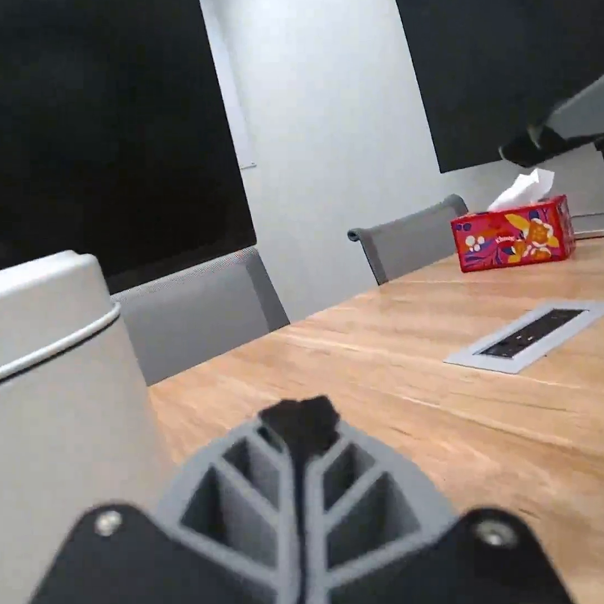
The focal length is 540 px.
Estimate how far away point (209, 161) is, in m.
0.494
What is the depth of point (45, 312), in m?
0.193
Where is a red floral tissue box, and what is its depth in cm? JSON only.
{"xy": [524, 235], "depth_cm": 110.2}
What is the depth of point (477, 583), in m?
0.063
